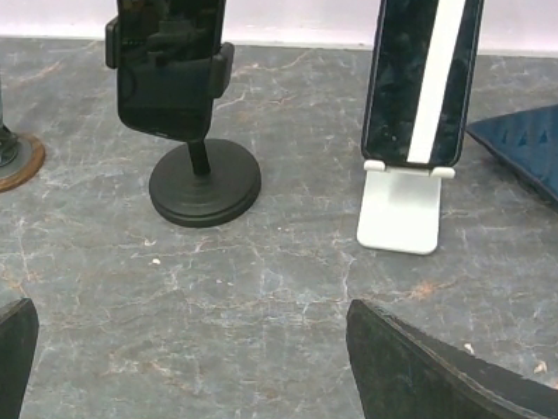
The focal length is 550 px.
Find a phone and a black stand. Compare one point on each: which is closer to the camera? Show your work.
Phone: pixel (429, 23), depth ≈ 41.9 cm
Black stand: pixel (204, 182), depth ≈ 53.7 cm
Comparison: 41.9 < 53.7
Closer: phone
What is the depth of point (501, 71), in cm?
59.4
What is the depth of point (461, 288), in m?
0.44
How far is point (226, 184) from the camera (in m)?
0.53
